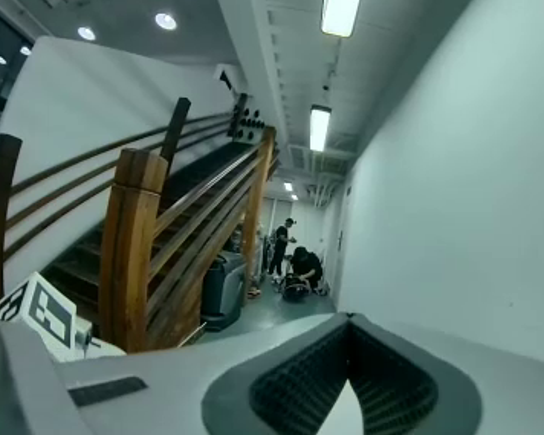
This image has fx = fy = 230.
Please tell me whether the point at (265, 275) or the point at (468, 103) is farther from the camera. The point at (265, 275).
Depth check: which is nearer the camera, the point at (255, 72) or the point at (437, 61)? The point at (437, 61).
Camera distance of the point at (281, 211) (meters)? 4.34 meters.
